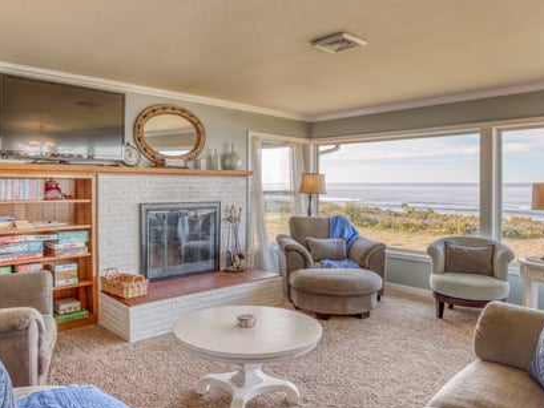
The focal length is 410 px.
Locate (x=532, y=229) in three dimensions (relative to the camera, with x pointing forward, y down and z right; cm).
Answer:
(441, 25, 267)

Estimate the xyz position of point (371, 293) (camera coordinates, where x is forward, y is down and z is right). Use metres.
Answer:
(4.05, 0.85, 0.95)

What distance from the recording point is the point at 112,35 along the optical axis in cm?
269

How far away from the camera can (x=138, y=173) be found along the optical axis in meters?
4.04

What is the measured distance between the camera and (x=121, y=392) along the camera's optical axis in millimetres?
2538

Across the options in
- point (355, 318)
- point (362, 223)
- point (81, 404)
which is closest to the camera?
point (81, 404)

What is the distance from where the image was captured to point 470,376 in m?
1.90

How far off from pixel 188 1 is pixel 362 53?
1.48 metres

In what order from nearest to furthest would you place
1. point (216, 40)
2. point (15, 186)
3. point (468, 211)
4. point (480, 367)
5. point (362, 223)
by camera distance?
point (480, 367), point (216, 40), point (15, 186), point (468, 211), point (362, 223)

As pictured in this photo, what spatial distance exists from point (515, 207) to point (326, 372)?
2.91 metres

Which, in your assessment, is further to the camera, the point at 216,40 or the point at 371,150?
the point at 371,150

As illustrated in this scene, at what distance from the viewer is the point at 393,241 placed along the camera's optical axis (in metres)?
5.37

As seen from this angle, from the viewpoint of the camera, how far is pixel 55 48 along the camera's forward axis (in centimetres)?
295

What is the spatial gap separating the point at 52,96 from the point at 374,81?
9.79 feet

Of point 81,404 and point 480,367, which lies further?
point 480,367

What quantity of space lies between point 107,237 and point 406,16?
3087 mm

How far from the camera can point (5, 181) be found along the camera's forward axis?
326 cm

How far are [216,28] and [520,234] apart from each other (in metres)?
3.78

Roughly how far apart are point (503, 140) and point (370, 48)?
2340mm

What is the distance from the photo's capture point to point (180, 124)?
457cm

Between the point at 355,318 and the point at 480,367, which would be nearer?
the point at 480,367

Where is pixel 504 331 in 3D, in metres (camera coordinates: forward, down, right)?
(2.06, 0.61, 1.11)

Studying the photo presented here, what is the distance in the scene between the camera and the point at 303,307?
4074mm
